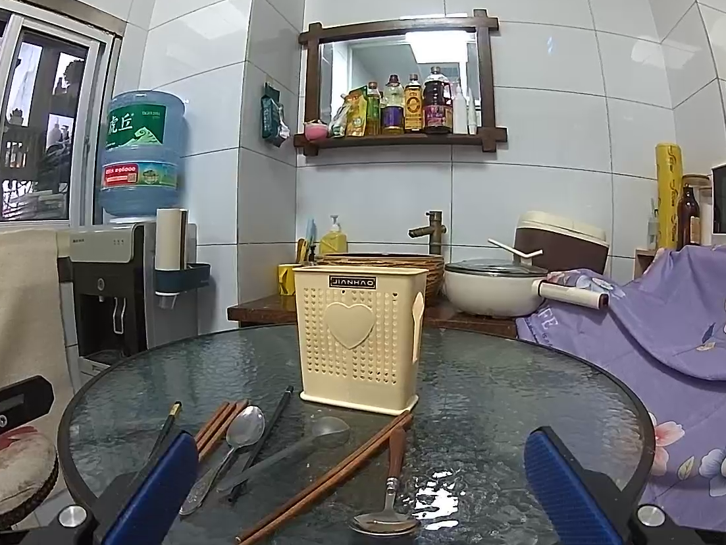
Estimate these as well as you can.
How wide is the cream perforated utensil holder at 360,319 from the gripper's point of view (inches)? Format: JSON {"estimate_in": 5.4}
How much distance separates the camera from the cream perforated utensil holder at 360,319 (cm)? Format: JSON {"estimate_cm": 42.7}
